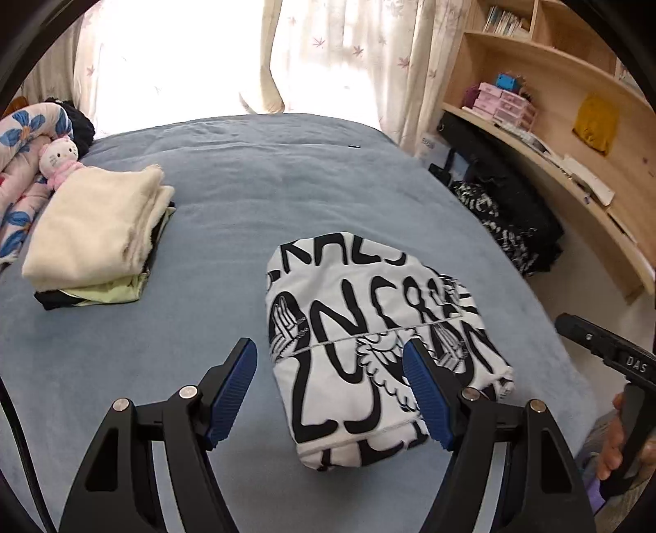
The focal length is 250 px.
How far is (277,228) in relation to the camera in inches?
18.07

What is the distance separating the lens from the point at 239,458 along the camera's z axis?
0.675 feet

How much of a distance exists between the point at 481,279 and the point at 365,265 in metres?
0.295

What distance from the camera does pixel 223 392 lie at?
0.074 m

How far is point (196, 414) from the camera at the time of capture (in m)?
0.064

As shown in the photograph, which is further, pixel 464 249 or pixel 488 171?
pixel 488 171

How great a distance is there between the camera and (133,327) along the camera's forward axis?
0.275 metres

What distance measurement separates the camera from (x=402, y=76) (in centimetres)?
89.3

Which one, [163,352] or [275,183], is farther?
[275,183]

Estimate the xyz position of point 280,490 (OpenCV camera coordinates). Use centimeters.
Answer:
(-4.8, 22.1, 19.1)

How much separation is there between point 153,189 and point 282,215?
261 mm

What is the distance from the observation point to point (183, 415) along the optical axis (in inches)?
2.33

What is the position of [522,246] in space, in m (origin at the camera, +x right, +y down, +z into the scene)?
(0.738, -0.118, 0.742)

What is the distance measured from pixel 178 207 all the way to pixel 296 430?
48.2 centimetres

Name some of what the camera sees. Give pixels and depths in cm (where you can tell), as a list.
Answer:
- plush toy [59,160]
- blue-grey bed [246,197]: 51.1 cm

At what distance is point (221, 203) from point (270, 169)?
0.597ft

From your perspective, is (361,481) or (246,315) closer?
(361,481)

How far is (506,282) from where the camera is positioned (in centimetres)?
47.9
